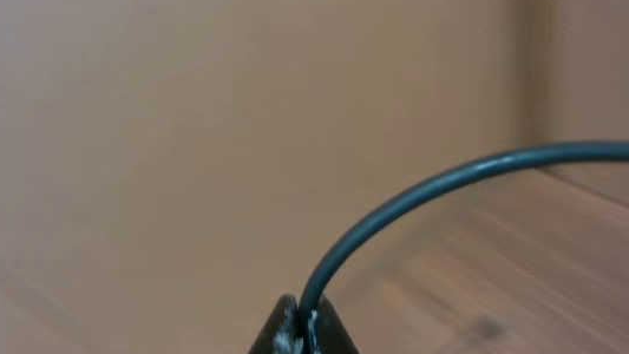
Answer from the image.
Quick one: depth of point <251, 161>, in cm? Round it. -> About 39 centimetres from the camera.
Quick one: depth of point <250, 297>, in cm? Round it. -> About 46 centimetres from the camera.
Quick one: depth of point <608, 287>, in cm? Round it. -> About 43 centimetres from the camera.
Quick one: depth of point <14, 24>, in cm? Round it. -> About 26 centimetres from the camera.
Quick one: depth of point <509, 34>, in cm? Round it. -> About 51 centimetres from the camera.
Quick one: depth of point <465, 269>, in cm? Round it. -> About 51 centimetres from the camera.
